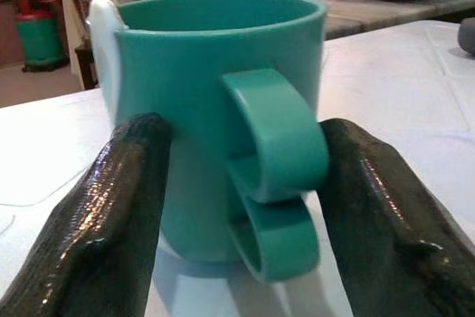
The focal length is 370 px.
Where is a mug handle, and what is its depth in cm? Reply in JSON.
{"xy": [271, 168], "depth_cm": 7.3}
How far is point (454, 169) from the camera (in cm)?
19.9
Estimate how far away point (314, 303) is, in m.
0.128
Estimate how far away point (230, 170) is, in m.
0.100
